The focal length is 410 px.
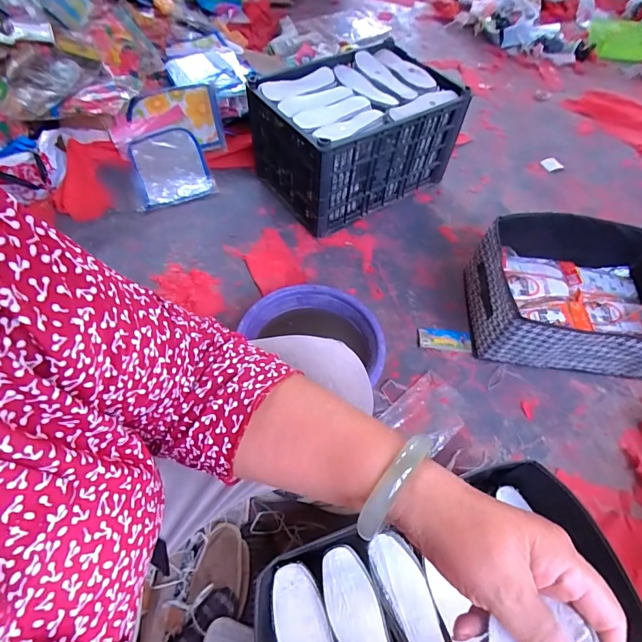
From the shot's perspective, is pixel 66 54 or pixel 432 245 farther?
pixel 66 54

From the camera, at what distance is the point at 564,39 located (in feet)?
5.976

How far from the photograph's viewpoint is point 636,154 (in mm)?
1478

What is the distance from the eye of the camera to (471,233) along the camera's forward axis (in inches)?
45.69

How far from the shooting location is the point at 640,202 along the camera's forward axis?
136.0 centimetres

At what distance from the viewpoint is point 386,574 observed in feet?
1.968

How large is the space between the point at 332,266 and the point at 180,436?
814 millimetres

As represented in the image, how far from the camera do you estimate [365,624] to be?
55.6cm

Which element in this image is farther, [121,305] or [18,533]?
[121,305]

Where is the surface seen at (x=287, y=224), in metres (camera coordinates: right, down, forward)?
(-0.097, -0.277, 1.167)

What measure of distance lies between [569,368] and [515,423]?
0.202 metres

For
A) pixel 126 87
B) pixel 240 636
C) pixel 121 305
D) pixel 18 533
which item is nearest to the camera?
pixel 18 533

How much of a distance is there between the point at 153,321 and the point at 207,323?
6.1 cm

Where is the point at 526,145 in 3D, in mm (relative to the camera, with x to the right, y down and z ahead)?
(709, -603, 1398)

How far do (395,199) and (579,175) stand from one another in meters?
0.685

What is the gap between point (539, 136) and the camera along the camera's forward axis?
1.425 meters

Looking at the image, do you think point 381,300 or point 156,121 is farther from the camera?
point 156,121

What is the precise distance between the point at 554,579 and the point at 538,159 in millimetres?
1481

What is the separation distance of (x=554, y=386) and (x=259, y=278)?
746 mm

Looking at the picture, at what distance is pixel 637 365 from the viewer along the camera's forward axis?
2.855 ft

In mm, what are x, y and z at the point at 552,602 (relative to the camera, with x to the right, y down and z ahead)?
(125, 152, 219)

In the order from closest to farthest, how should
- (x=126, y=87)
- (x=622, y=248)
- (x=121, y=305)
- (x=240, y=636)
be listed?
(x=121, y=305)
(x=240, y=636)
(x=622, y=248)
(x=126, y=87)

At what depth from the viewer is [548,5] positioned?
1.984 meters
